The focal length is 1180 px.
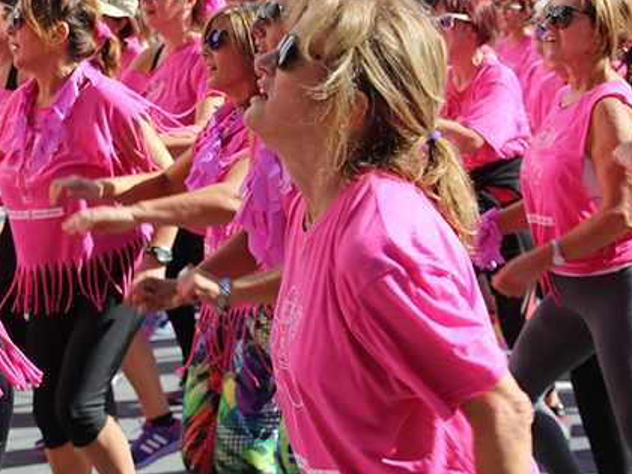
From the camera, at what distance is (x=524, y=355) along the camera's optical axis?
399 centimetres

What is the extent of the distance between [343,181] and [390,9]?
1.00ft

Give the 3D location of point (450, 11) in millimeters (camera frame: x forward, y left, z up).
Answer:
(5753, -662, 1109)

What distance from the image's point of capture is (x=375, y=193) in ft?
6.16

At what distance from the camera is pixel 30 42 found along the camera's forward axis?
4.30 m

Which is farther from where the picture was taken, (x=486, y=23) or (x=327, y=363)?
(x=486, y=23)

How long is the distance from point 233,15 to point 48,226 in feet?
3.74

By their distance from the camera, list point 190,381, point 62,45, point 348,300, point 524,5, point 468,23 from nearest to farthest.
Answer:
point 348,300 → point 190,381 → point 62,45 → point 468,23 → point 524,5

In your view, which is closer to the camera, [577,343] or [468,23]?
[577,343]

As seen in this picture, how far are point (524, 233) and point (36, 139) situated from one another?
8.39 ft

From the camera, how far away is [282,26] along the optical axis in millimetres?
2229

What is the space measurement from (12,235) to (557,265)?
210cm

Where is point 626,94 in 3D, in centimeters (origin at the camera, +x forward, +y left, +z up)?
(372, -99, 46)

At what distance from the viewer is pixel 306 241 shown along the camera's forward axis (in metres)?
1.99

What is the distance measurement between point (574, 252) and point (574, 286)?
14.6 inches

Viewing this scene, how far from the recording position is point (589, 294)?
3.79m

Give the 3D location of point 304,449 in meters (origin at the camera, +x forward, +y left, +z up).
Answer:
(1.96, 0.02, -0.35)

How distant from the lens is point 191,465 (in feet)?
11.8

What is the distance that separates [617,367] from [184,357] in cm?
371

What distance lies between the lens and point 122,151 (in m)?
4.24

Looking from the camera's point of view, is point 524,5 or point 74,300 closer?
point 74,300

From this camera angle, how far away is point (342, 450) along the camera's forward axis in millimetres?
1881

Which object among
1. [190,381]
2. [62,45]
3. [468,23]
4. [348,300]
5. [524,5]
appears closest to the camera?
[348,300]
